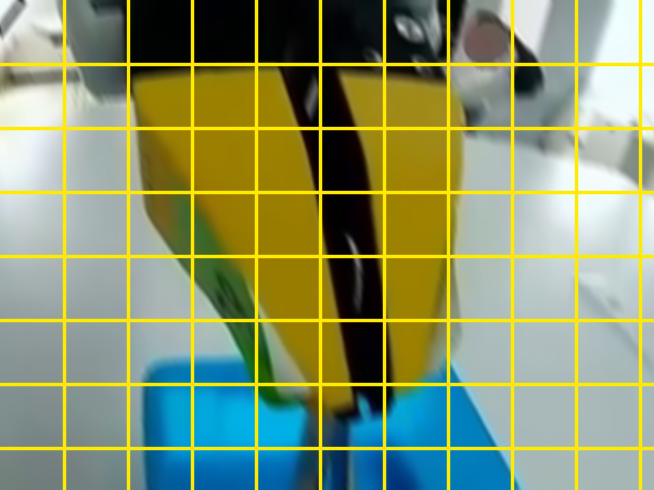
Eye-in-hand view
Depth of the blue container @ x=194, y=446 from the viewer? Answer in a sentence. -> Along the camera's viewing axis, the blue container @ x=194, y=446 is 17.3 centimetres out.
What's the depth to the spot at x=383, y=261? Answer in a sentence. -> In this image, the depth of the spot at x=383, y=261 is roughly 6.1 centimetres.
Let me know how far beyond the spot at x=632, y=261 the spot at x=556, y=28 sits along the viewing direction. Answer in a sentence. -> The additional distance from the camera to the spot at x=556, y=28, beyond the spot at x=632, y=261, is 294.5 centimetres.
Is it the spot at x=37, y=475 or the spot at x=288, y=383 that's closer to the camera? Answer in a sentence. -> Weighing the spot at x=37, y=475 against the spot at x=288, y=383 for camera distance, the nearer is the spot at x=288, y=383.
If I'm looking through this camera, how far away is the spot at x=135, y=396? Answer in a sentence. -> In camera coordinates, the spot at x=135, y=396 has a depth of 20.4 centimetres.
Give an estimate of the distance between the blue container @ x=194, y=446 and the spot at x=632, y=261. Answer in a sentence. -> The 3D distance between the blue container @ x=194, y=446 and the spot at x=632, y=261 comes to 53.1 centimetres.
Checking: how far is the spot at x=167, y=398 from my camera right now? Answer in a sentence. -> Judging by eye, the spot at x=167, y=398 is 15.3 centimetres from the camera.
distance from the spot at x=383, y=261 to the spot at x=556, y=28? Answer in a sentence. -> The distance of the spot at x=383, y=261 from the spot at x=556, y=28 is about 432.8 centimetres.
